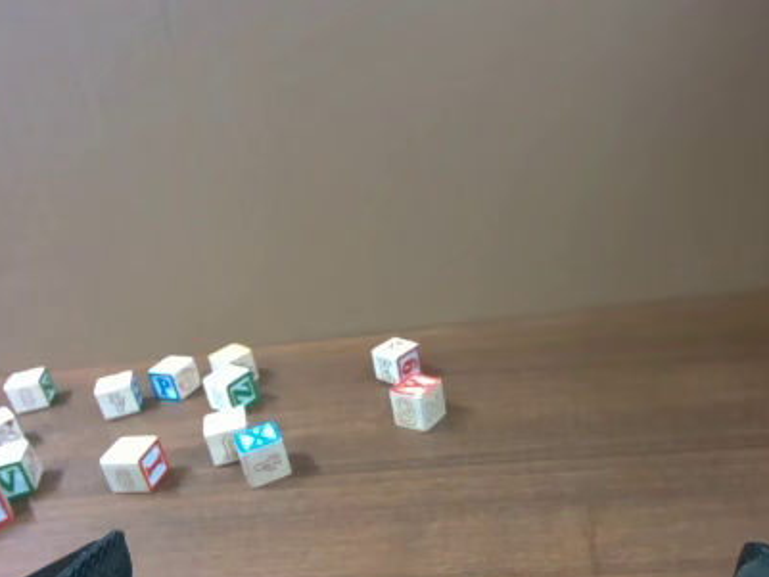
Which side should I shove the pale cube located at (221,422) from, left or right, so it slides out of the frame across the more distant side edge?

left

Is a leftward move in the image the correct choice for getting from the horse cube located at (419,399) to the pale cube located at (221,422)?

yes

